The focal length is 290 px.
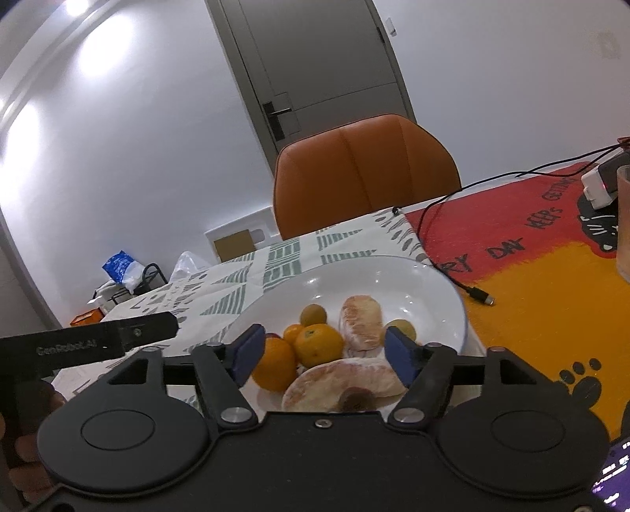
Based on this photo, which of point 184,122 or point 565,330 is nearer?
point 565,330

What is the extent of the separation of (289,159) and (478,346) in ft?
2.138

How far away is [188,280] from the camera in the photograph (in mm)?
538

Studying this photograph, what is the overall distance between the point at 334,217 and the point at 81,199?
2.043m

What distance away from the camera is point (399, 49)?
1257 millimetres

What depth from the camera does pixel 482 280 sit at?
27.0 centimetres

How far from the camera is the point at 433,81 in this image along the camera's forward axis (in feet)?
3.614

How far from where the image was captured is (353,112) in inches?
59.39

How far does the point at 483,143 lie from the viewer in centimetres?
95.2

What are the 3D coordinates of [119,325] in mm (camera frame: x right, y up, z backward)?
(-120, -39, -139)

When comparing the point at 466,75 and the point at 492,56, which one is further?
the point at 466,75

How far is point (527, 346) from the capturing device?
7.10 inches

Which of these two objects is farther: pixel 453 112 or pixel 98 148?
pixel 98 148

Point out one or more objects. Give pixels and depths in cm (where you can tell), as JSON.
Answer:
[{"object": "dark red date", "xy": [356, 400], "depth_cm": 16.8}, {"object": "black cable", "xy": [478, 294]}, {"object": "white plate", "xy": [433, 284], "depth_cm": 23.1}]

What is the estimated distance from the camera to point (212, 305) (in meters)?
0.403

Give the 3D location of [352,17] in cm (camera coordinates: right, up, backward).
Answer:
(16.6, 138.6, -125.3)

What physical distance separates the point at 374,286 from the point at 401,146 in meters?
0.562

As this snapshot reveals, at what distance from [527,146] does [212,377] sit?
3.219 ft
